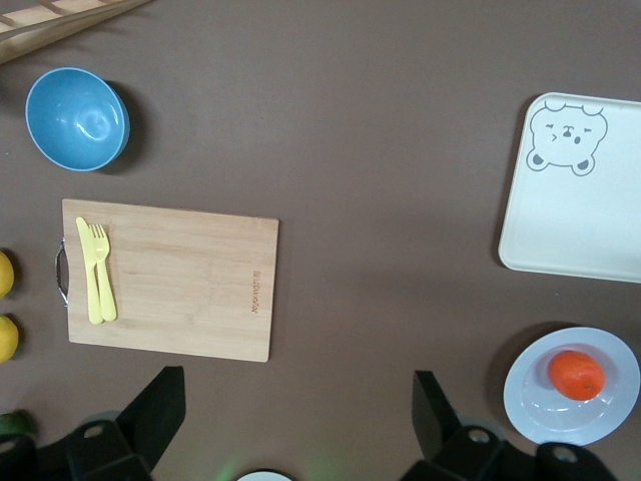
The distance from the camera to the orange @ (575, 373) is 60 cm.
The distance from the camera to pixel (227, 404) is 67 cm.
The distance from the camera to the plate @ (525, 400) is 66 cm.
